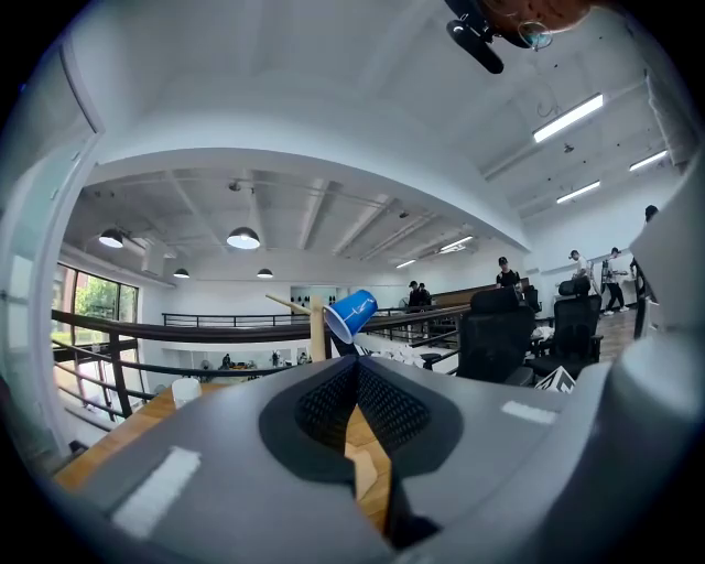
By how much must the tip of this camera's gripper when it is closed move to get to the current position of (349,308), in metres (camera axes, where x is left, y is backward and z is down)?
(0.014, -0.137, -0.004)

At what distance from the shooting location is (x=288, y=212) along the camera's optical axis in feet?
13.162

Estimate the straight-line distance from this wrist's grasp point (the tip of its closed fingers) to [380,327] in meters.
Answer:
0.993

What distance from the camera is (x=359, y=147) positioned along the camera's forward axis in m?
1.249

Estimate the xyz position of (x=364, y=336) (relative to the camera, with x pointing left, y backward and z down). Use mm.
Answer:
(-357, -5658, 2124)

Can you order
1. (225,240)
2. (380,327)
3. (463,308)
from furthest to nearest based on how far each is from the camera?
(225,240)
(463,308)
(380,327)

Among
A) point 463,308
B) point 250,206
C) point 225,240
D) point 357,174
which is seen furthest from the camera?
point 225,240

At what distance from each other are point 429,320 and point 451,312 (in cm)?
27.4

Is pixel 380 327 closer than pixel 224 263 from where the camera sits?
Yes

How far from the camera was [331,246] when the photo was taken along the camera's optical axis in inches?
253.66

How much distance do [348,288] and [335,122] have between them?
6.189 metres

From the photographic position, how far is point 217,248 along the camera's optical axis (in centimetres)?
513.1

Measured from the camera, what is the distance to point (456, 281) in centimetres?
584.8

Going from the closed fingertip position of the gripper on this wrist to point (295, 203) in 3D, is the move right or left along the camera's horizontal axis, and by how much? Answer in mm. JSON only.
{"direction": "left", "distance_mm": 1425}

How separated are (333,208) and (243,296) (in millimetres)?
4527

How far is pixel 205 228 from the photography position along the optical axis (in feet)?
11.652

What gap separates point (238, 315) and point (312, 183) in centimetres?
515.0

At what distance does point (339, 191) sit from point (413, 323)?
324.6 centimetres

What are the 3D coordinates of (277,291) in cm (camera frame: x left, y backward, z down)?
(292.9, -596.3, 56.1)

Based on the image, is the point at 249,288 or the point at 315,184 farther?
the point at 249,288

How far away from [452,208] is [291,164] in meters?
1.762

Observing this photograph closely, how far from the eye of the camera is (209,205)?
2956 millimetres

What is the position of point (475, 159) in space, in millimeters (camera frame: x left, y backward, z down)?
(-2351, -2376, -2283)

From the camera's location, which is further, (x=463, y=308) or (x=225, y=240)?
(x=225, y=240)

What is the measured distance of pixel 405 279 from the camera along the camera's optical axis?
8.148 meters

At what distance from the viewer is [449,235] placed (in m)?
5.278

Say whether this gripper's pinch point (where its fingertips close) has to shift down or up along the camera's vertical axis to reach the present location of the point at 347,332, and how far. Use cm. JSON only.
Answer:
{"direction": "down", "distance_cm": 2.7}
